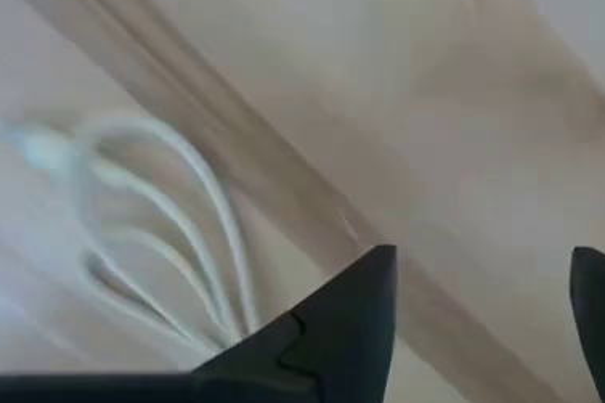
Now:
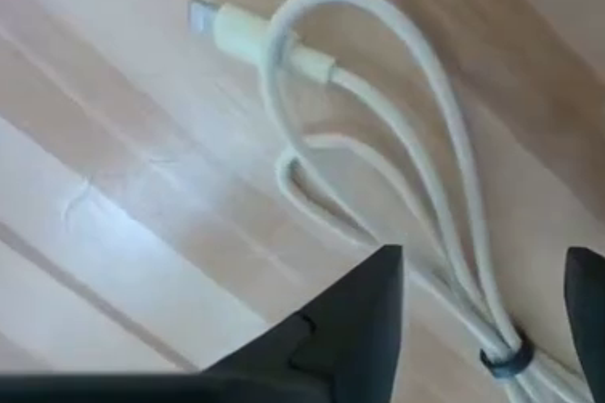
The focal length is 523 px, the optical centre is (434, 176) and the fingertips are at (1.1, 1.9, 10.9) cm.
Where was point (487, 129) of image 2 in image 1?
[256, 224]
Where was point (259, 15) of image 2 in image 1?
[61, 131]
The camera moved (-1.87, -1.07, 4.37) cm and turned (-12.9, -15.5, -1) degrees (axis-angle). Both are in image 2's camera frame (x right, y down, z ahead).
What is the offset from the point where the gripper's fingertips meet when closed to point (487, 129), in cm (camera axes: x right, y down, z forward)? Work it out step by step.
In image 1: (256, 224)
Lens distortion: small
Corrected for the turn = (256, 224) rotated by (12.9, 15.5, 1) degrees = (404, 104)
Parallax in x = 404 - 487 = -83 px
Pixels from centre = 404 - 434 = -30 px
Depth = (focal length * move right - pixels from centre * move ahead) / parallax = (523 * (-1.87) - (-30) * 4.37) / (-83) = (-978.01 - (-131.1)) / (-83) = -846.91 / (-83) = 10.2 cm
Right of the camera = (x - centre x) * depth / focal length = (487 - 434) * 10.2 / 523 = 1.0 cm
Down from the camera = (y - centre y) * depth / focal length = (129 - 176) * 10.2 / 523 = -0.9 cm
From the fingertips = (right, down, depth) - fingertips = (1.0, -0.9, 10.2) - (1.1, 1.9, 10.9) = (-0.1, -2.8, -0.7) cm
Between the fingers? no
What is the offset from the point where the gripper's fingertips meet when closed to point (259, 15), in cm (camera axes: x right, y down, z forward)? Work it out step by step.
In image 1: (61, 131)
Lens distortion: too large to triangulate
Depth by eye ≈ 10.6 cm
Right of the camera = (x - centre x) * depth / focal length = (259 - 434) * 10.6 / 523 = -3.5 cm
Down from the camera = (y - centre y) * depth / focal length = (15 - 176) * 10.6 / 523 = -3.3 cm
From the fingertips = (right, down, depth) - fingertips = (-3.5, -3.3, 10.6) - (1.1, 1.9, 10.9) = (-4.6, -5.2, -0.3) cm
Between the fingers? no
